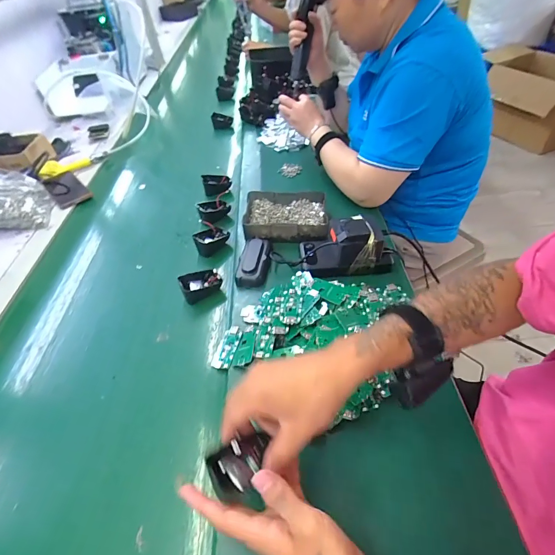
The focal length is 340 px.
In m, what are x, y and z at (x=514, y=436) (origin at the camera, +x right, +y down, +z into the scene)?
(0.311, 0.207, 0.454)

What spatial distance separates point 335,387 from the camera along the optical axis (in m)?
0.310

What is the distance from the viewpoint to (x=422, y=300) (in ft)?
1.170

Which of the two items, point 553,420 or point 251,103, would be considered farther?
point 251,103

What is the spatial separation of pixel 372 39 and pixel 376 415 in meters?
0.685

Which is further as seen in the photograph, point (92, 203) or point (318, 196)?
point (92, 203)

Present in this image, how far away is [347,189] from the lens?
0.726 metres

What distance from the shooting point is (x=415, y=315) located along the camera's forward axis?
34.2cm

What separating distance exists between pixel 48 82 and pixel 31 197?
0.722 meters

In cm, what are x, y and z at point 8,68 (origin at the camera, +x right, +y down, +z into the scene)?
(-81.3, -63.3, 101.7)

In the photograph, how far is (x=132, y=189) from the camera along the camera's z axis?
85.0cm

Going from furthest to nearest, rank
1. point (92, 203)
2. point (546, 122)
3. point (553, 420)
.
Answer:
point (546, 122) → point (92, 203) → point (553, 420)

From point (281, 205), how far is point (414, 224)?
318 millimetres

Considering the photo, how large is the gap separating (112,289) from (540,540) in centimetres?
68.7

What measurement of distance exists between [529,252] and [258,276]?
1.219 ft

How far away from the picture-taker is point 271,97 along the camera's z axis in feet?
3.612

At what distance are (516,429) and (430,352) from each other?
236 millimetres

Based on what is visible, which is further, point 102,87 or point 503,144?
point 503,144

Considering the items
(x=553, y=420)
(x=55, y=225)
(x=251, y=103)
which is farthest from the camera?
(x=251, y=103)

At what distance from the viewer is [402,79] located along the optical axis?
23.11 inches

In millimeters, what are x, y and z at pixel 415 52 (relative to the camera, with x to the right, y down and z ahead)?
(238, -389, 574)

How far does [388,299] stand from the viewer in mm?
542

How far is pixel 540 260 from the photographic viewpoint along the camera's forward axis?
0.321 meters
